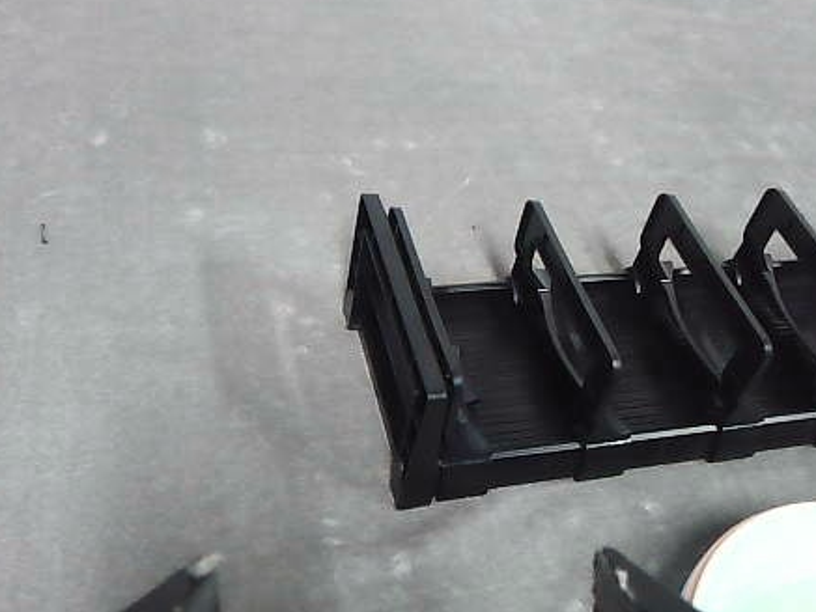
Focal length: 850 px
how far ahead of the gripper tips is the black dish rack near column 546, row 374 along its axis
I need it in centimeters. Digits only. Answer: 28.7
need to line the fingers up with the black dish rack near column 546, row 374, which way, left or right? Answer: right
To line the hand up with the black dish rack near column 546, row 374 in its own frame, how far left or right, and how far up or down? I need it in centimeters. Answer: right: 6.7; down: 7.4
